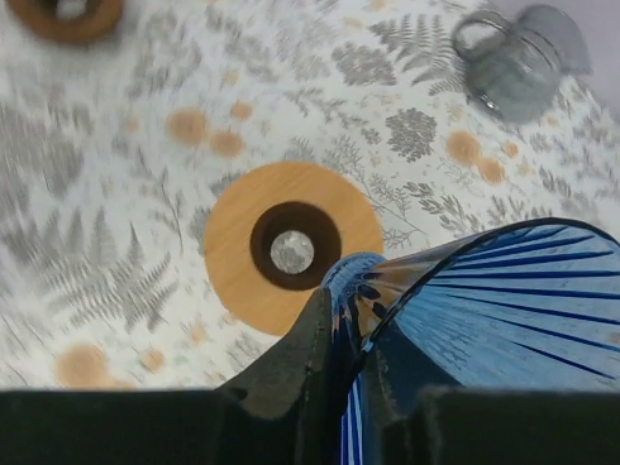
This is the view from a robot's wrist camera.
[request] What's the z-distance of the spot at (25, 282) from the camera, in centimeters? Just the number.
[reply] 44.1
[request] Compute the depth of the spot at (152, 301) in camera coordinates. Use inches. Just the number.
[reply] 17.8
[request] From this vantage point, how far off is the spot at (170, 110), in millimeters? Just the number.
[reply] 495
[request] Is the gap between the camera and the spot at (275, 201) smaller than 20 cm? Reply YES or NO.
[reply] NO
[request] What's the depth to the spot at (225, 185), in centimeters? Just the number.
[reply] 48.5
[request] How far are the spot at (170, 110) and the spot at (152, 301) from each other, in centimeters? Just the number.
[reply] 18.5
